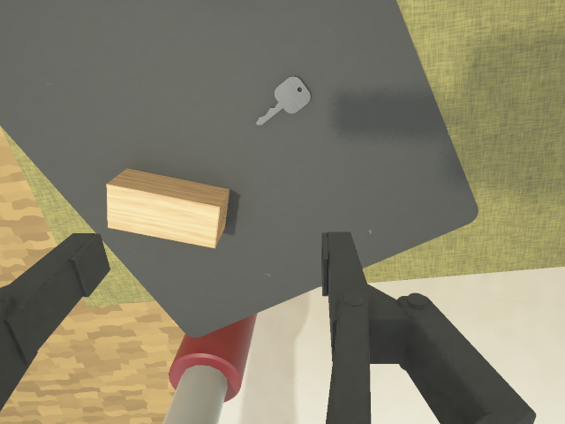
the key seen at (288, 98) z-depth (m) = 0.339
measured depth of the block seen at (167, 208) (m) = 0.356
dist the block seen at (167, 208) to the key seen at (288, 98) (m) = 0.145
